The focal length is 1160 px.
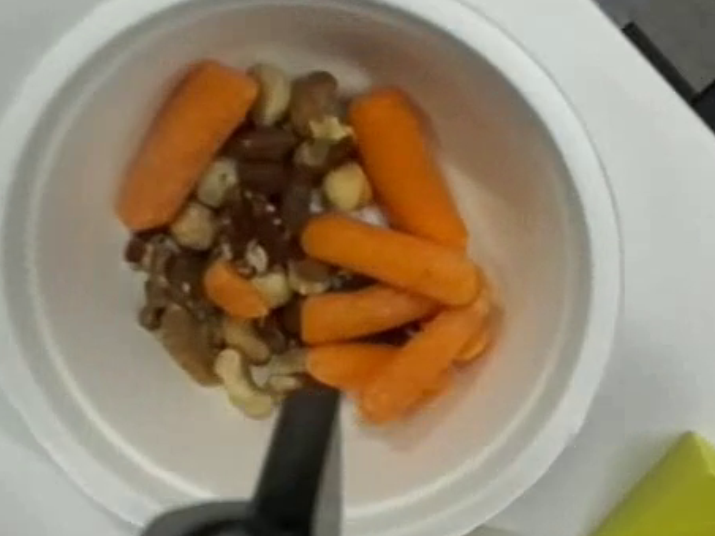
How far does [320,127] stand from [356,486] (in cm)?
9.5

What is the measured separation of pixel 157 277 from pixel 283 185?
0.04m

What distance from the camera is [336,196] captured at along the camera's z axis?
0.31 m

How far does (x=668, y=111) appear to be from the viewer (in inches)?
12.27

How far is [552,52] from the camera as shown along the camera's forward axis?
0.31 meters

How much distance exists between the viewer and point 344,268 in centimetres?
30.9

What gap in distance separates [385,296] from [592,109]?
0.08 m

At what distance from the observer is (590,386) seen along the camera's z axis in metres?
0.28

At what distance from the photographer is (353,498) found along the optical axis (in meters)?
0.30

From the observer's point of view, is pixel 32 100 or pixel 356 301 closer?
pixel 32 100

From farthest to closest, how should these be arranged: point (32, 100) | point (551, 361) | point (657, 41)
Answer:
point (657, 41) > point (551, 361) > point (32, 100)

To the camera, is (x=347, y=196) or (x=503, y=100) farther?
(x=347, y=196)

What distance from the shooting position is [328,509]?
137mm

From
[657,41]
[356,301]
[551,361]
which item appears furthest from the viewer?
[657,41]

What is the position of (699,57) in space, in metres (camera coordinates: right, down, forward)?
(0.333, -0.205, 1.118)

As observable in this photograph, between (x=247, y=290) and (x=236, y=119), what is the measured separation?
0.04 m

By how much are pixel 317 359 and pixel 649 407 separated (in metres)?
0.10

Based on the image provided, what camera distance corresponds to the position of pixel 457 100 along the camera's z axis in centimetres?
29.1

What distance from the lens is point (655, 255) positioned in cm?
32.4

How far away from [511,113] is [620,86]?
0.05m

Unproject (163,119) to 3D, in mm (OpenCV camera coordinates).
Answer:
(-49, -38, 302)

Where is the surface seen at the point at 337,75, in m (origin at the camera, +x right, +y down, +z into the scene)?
(-0.005, -0.050, 0.302)
